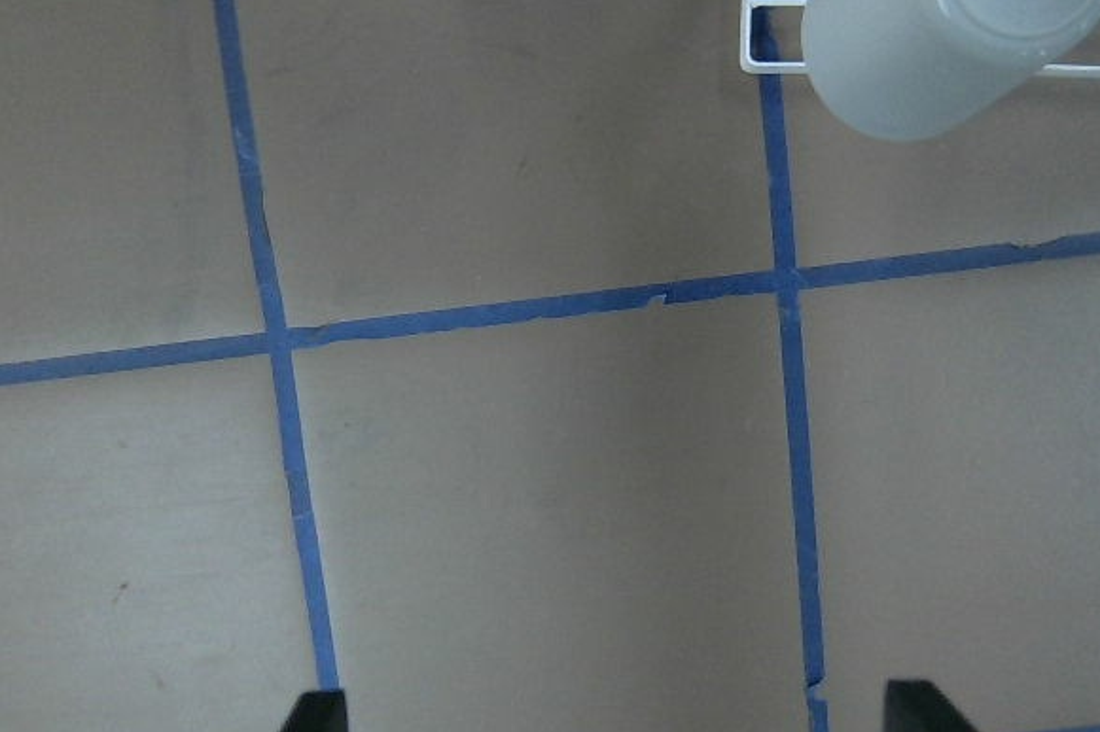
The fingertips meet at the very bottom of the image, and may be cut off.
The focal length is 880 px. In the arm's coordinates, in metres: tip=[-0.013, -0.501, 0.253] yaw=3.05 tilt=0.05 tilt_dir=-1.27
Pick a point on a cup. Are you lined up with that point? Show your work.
Cup: at (940, 29)
Spot straight below the gripper: (582, 471)
Error right in the picture ~ 0.098 m
Error up in the picture ~ 0.149 m
Picture right, in the arm's axes = (cos(yaw), sin(yaw)) = (cos(3.05), sin(3.05)) = (-0.996, 0.091)
Picture up, in the arm's axes = (-sin(yaw), cos(yaw)) = (-0.091, -0.996)
Move = error right * picture right + error up * picture up = 0.098 * (-0.996, 0.091) + 0.149 * (-0.091, -0.996) = (-0.111, -0.139) m
Target = tip + move = (-0.013, -0.501) + (-0.111, -0.139) = (-0.124, -0.640) m
Distance to move = sqrt((-0.111)**2 + (-0.139)**2) = 0.178 m
Lined up (within 0.02 m)? 0.178 >= 0.02, so no
